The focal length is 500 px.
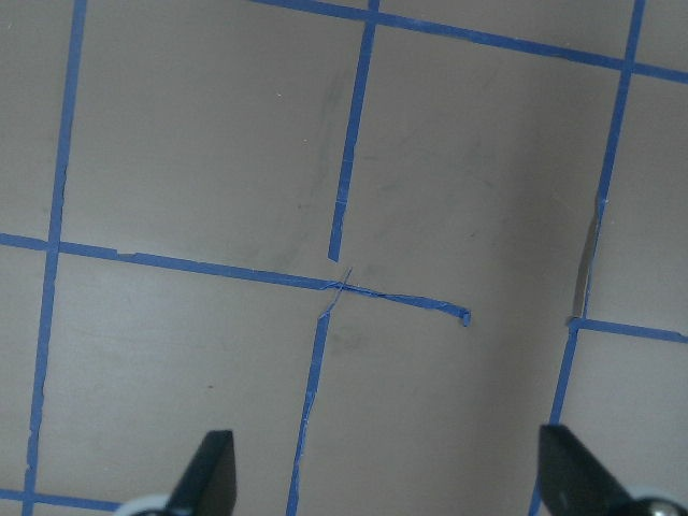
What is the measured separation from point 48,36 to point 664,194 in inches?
22.27

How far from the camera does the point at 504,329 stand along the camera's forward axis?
474mm

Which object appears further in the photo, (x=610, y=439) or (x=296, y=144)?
(x=610, y=439)

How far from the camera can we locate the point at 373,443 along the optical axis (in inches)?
18.92

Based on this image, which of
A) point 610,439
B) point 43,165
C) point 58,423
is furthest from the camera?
point 610,439

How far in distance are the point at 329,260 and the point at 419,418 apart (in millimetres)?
176

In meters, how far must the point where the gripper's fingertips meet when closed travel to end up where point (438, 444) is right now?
0.355

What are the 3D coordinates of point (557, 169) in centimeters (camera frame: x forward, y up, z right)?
(45.8, 8.1, 19.3)

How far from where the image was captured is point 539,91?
0.449m

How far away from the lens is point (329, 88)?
1.436 ft

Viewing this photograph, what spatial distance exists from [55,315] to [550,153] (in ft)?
1.549

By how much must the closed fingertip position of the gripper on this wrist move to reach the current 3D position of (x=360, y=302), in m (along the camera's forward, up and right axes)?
(0.303, 0.016, 0.002)

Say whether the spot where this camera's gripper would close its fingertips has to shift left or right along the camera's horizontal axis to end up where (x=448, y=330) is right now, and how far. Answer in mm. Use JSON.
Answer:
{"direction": "right", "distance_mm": 85}

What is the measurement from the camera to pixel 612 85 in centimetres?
45.2

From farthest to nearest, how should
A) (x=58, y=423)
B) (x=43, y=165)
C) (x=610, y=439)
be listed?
(x=610, y=439) → (x=58, y=423) → (x=43, y=165)

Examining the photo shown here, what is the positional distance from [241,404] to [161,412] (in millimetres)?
74

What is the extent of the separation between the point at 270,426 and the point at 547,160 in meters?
0.357

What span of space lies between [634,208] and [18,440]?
61.4 cm

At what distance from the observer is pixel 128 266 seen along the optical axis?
44.7cm

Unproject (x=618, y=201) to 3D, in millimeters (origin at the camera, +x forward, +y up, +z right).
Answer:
(465, 53, 254)

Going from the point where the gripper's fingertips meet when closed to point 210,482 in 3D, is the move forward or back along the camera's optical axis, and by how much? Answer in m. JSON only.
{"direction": "back", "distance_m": 0.040}

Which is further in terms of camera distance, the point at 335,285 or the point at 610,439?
the point at 610,439

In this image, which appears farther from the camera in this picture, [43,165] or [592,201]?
[592,201]

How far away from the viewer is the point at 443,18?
0.436m

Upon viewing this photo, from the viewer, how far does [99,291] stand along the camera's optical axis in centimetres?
44.8

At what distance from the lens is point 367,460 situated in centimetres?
48.2

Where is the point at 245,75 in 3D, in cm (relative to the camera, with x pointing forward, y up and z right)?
(43.2, 15.8, -8.7)
